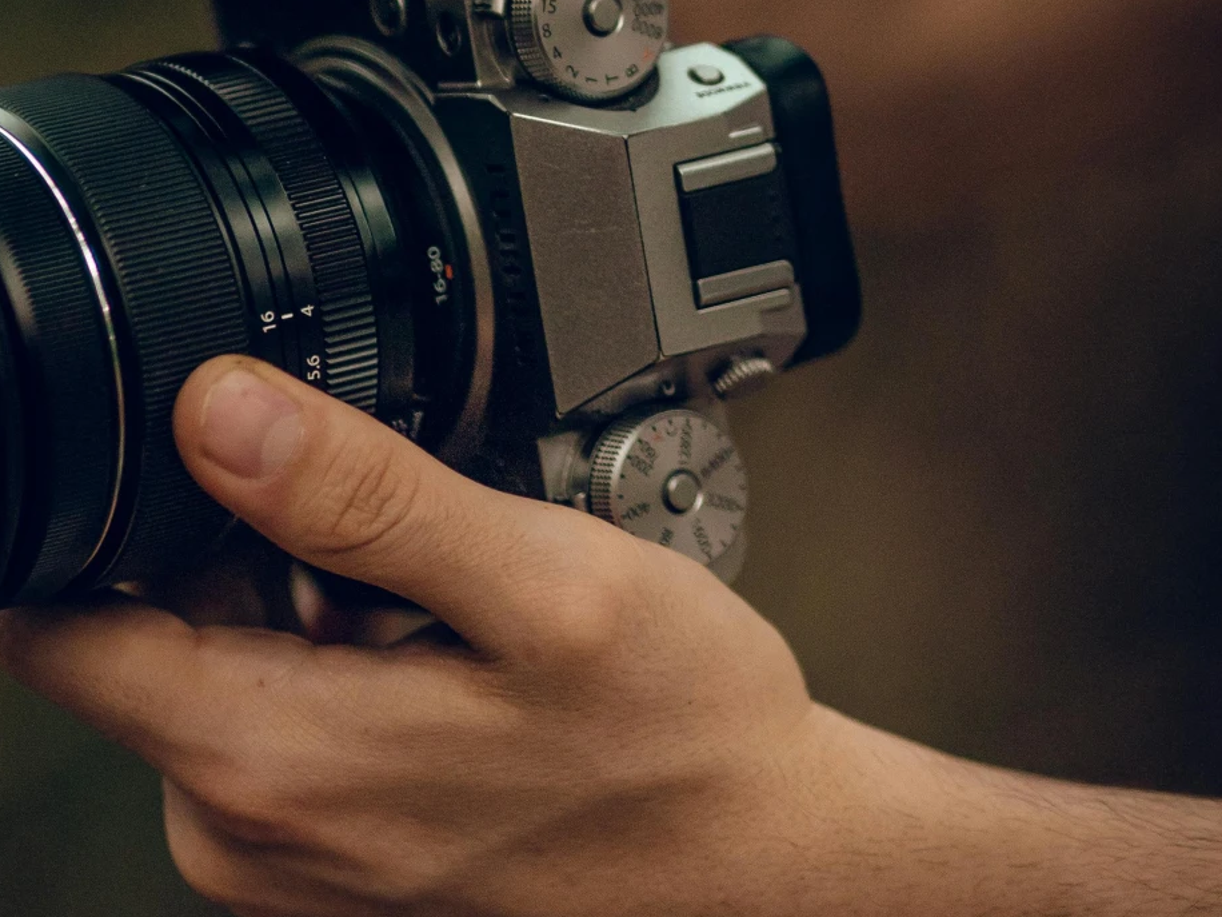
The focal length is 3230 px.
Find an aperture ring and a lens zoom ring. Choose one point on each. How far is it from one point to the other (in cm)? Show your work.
Aperture ring: pixel (303, 196), depth ≈ 48.5 cm
Lens zoom ring: pixel (150, 288), depth ≈ 46.6 cm
Offset across the image ≈ 2.6 cm
Depth offset = 48.5 - 46.6 = 1.9 cm
Straight-line distance = √(offset across the image² + depth offset²) = √(2.6² + 1.9²) = 3.2 cm
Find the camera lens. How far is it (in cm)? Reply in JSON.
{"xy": [71, 319], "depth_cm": 45.6}
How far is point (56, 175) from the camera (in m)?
0.46
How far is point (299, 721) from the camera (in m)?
0.48
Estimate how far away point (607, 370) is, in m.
0.49
